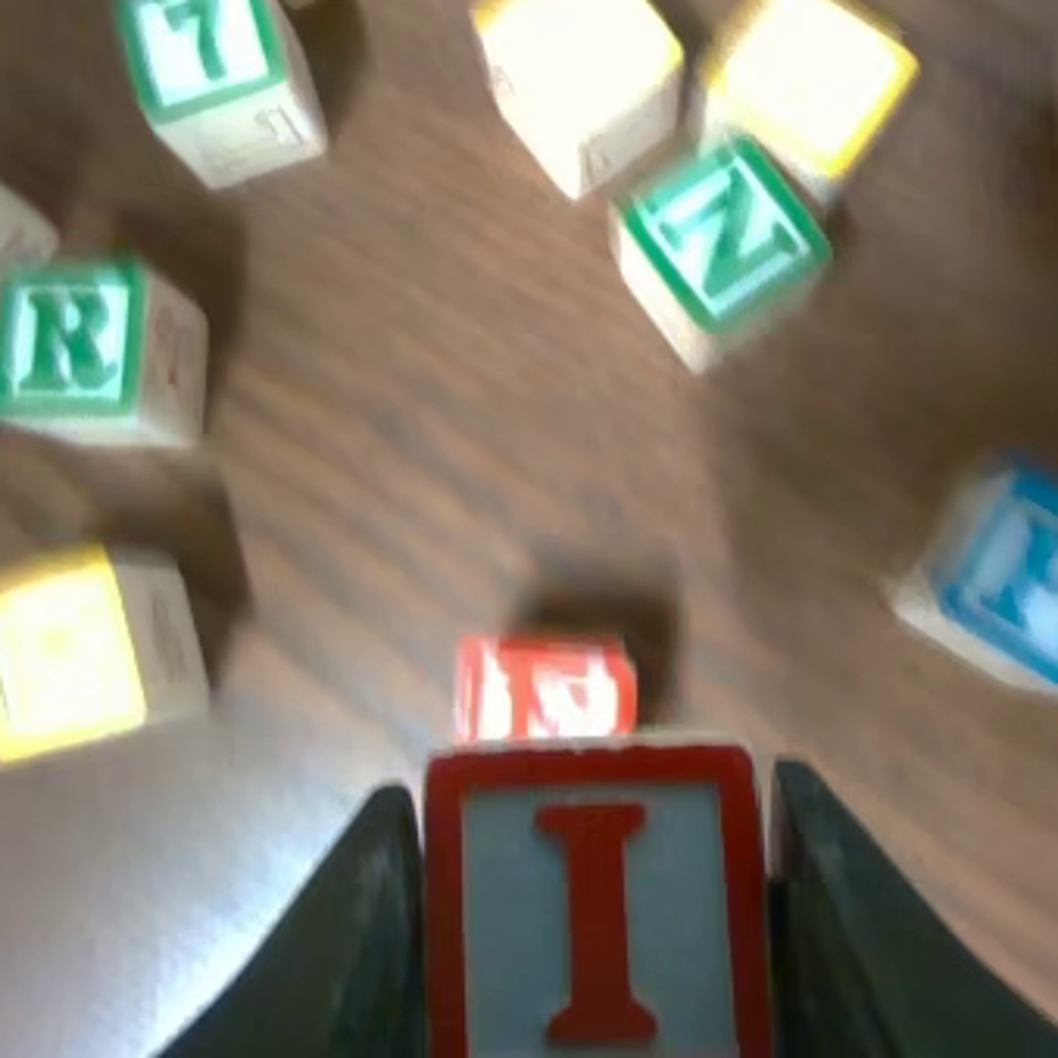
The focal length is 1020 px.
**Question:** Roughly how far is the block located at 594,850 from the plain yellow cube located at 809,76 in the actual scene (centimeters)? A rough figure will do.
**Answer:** 16 centimeters

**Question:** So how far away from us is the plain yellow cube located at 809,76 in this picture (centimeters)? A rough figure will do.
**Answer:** 19 centimeters

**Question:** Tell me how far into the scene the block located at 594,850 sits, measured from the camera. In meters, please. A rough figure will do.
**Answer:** 0.08 meters

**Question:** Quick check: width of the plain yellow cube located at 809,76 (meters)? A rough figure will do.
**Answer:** 0.03 meters

